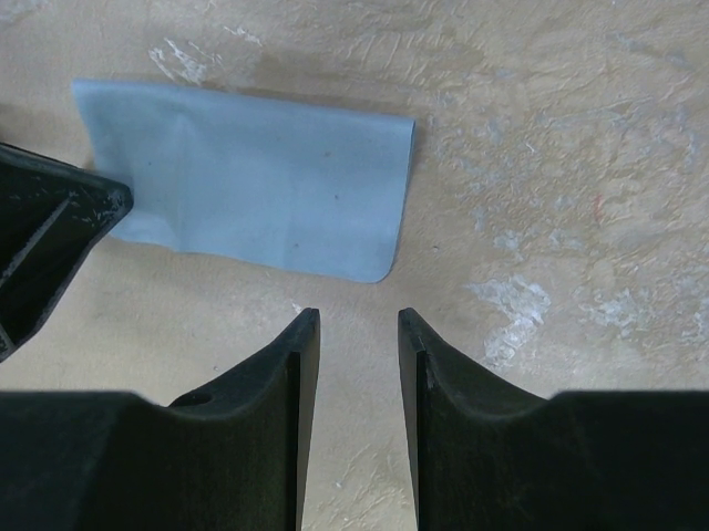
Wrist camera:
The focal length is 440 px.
The range from the camera to pixel (226, 58) is 16.6 cm.
Looking through the camera, pixel (414, 393) is about 10.0 cm away.
Along the camera's viewing axis, pixel (281, 288) is 18.7 cm out.
Between pixel (437, 340) and pixel (533, 389), the greater distance from the camera belongs to pixel (533, 389).
The segment joining pixel (533, 389) and pixel (281, 288) has a length of 11.2 cm.
The camera is separated from pixel (330, 34) by 15.7 cm.
From the lens, pixel (622, 125) is about 14.6 cm away.
